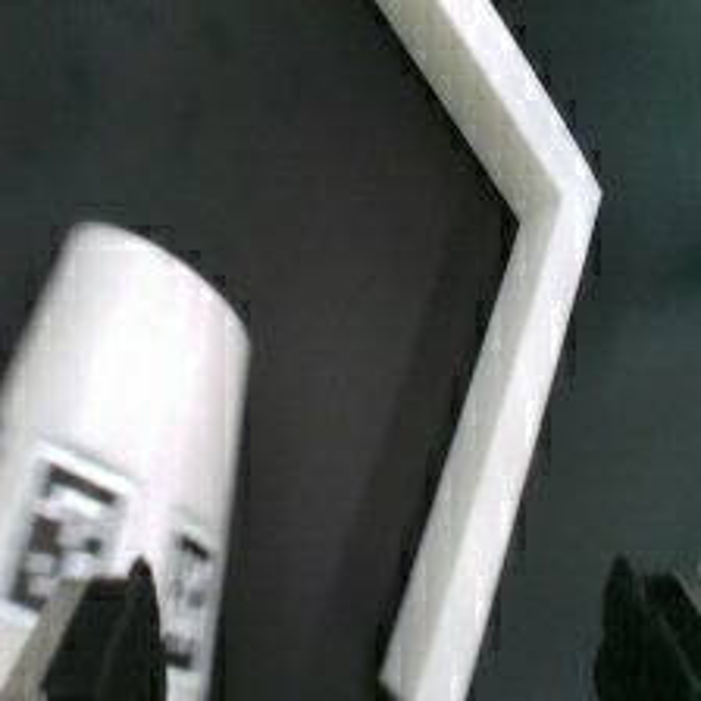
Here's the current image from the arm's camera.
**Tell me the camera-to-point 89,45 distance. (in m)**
around 0.201 m

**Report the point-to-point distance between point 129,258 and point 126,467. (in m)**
around 0.036 m

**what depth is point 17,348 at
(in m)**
around 0.184 m

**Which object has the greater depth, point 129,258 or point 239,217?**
point 239,217

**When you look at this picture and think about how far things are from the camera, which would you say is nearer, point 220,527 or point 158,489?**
point 158,489

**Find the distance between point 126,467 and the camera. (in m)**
around 0.133 m

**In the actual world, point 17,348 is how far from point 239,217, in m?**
around 0.088 m

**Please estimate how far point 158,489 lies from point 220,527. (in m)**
around 0.026 m

